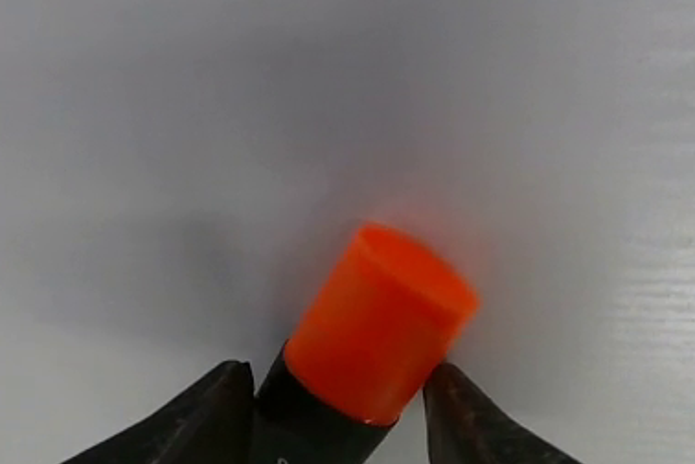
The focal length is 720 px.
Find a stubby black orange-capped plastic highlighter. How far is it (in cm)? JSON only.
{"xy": [392, 306], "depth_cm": 12.5}
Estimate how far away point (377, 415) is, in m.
0.14
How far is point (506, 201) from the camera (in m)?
0.13
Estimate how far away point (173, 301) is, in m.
0.16
